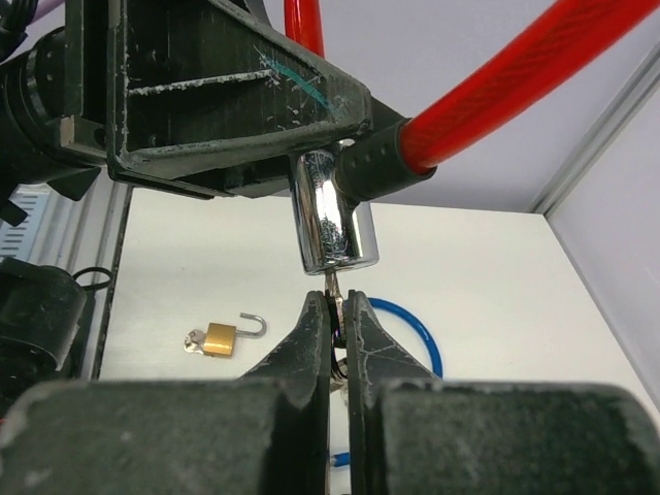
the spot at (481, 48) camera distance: 58.1 cm
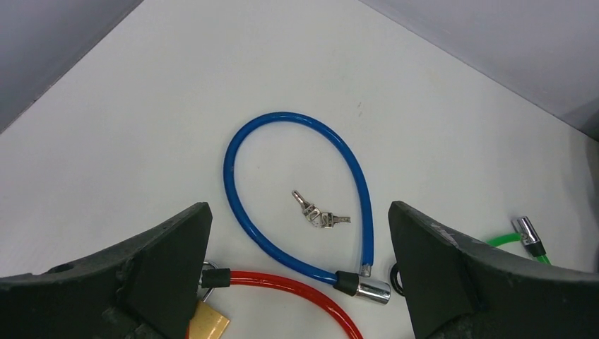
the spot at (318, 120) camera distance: 41.9 cm
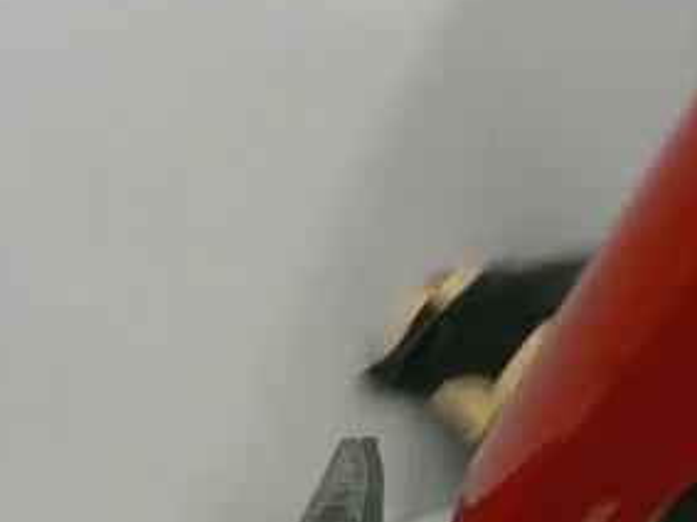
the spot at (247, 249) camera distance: 80.0 cm
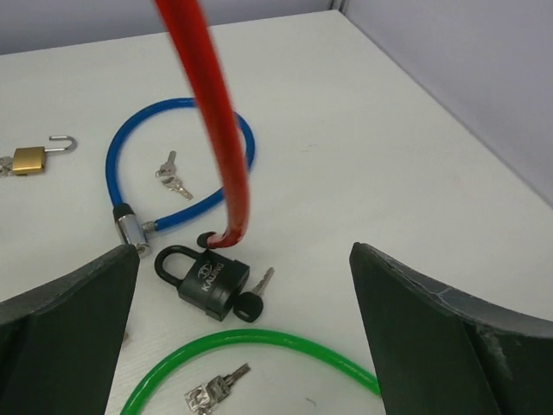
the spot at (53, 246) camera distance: 36.1 cm
